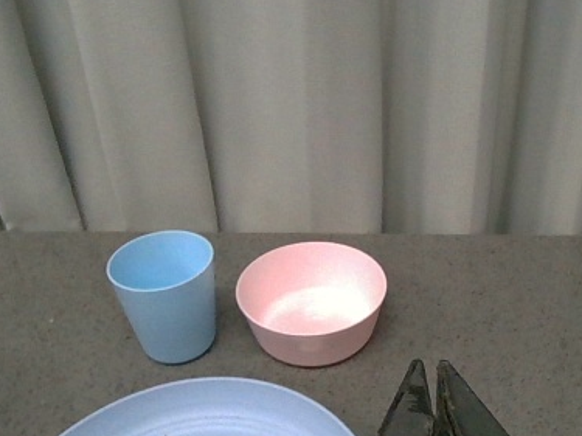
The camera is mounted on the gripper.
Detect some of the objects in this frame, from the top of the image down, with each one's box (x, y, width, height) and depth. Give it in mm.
- blue cup: [107, 231, 109, 134]; 496 mm
- pink bowl: [236, 242, 150, 124]; 540 mm

